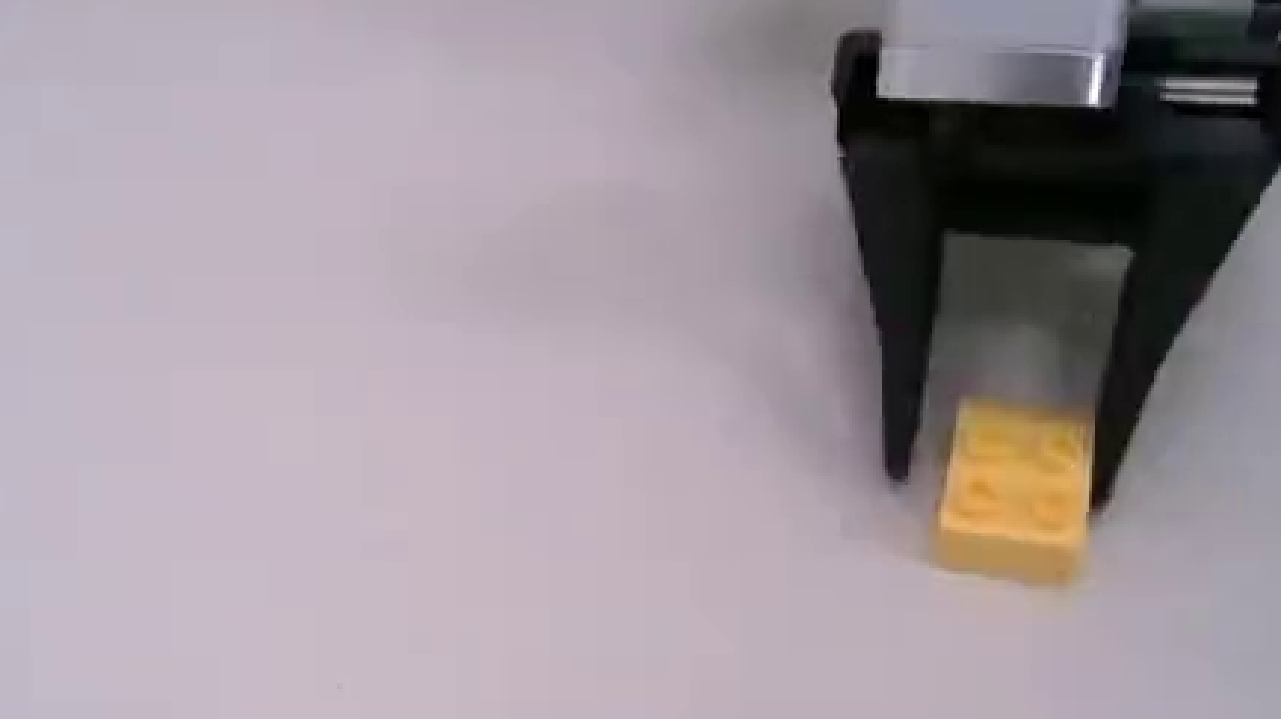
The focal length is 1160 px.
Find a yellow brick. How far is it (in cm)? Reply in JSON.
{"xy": [1013, 510], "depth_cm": 26.4}
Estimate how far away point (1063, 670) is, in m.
0.261
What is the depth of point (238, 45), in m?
0.455
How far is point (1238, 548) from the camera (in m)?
0.270
